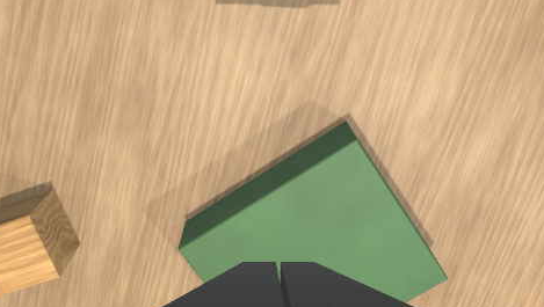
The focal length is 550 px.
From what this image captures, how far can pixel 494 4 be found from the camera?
0.30 m

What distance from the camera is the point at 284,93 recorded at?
31.4 cm

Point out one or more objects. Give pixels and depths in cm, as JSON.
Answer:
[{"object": "box", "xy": [317, 221], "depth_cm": 30.1}, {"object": "cube", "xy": [23, 243], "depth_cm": 29.7}]

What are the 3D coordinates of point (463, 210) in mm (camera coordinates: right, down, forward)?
(115, 34, 341)

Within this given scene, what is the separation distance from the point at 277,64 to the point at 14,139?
0.16 metres

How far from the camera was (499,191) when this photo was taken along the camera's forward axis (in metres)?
0.34

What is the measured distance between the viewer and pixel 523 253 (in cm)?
35.2

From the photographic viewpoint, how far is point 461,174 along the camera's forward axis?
0.33 metres

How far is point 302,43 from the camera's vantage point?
0.30 meters

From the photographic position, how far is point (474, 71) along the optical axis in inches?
12.31

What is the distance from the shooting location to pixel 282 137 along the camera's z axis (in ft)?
1.06

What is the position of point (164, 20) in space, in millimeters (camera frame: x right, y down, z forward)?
(-59, -74, 298)
